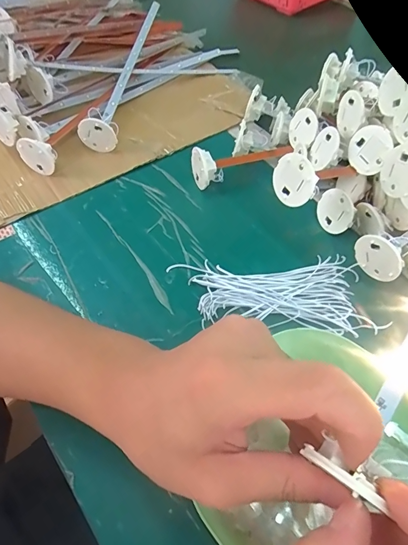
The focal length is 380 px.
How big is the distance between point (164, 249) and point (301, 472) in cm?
21.8

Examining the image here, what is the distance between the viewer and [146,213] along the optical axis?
13.95 inches

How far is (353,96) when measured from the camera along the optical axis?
0.326 metres

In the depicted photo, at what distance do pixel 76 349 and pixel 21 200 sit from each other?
0.205 meters

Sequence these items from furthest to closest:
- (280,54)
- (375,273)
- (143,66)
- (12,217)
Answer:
(280,54)
(143,66)
(12,217)
(375,273)

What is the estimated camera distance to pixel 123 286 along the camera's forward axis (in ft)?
1.008

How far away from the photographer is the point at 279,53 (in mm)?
692

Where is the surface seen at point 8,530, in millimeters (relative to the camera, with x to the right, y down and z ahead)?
(-206, 272, 398)

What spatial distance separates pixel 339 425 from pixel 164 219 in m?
0.259

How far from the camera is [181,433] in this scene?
0.496 feet

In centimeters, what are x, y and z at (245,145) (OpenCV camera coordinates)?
(4.2, -12.8, 38.1)

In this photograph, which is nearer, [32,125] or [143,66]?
[32,125]

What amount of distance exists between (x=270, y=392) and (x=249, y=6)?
32.24 inches

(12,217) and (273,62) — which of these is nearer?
(12,217)

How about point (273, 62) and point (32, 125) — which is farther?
point (273, 62)

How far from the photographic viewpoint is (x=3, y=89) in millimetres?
367

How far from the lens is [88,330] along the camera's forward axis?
0.215m

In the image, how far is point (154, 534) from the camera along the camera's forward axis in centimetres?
21.2

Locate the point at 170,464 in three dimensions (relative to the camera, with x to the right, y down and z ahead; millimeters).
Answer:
(-14, 80, 158)

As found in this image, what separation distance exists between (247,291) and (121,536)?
7.04 inches

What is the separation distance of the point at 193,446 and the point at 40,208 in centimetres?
28.0

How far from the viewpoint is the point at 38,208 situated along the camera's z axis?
35.2cm

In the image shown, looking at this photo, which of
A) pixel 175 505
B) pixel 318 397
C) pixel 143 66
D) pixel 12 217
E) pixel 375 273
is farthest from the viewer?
pixel 143 66
